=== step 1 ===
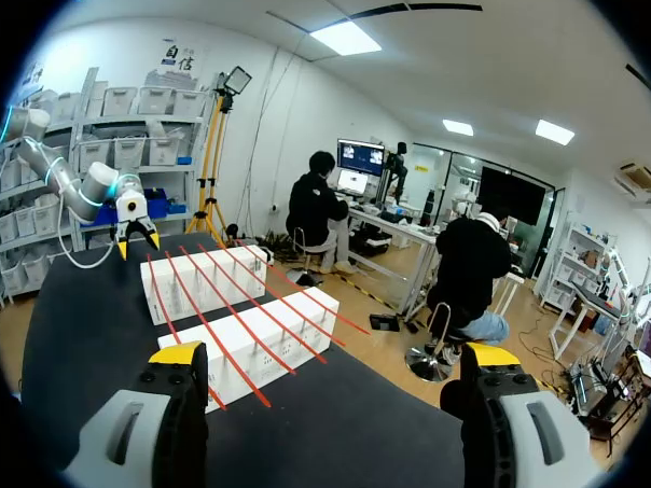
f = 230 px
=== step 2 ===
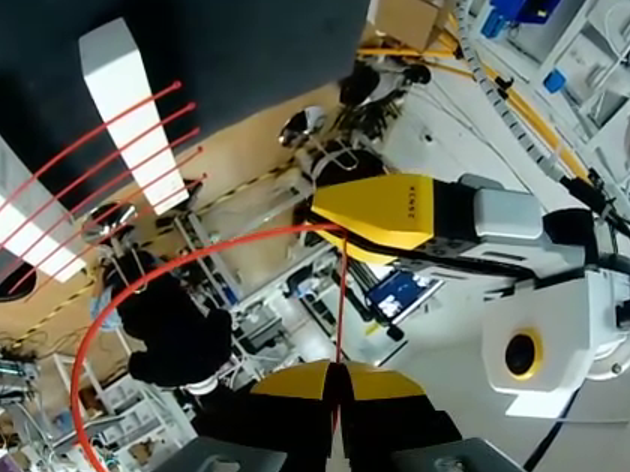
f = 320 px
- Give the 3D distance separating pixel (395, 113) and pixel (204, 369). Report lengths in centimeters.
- 239.6 centimeters
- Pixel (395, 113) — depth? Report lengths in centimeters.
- 252.5 centimeters
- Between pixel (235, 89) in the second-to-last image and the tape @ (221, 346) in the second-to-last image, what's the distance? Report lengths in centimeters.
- 200.3 centimeters
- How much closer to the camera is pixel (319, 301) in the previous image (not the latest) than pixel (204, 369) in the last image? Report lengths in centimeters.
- 97.2 centimeters
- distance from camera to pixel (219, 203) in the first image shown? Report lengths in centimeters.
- 241.8 centimeters
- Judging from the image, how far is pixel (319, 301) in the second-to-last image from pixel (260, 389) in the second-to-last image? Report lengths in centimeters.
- 17.3 centimeters
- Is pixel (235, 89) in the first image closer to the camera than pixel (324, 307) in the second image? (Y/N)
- Y
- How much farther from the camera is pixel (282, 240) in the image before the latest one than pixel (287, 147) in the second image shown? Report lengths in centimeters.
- 76.4 centimeters
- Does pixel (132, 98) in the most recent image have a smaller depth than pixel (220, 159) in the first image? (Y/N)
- Y
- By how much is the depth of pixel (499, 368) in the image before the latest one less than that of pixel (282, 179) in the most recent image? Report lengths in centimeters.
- 237.0 centimeters
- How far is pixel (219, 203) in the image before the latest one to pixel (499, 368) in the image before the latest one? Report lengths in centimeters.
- 274.9 centimeters
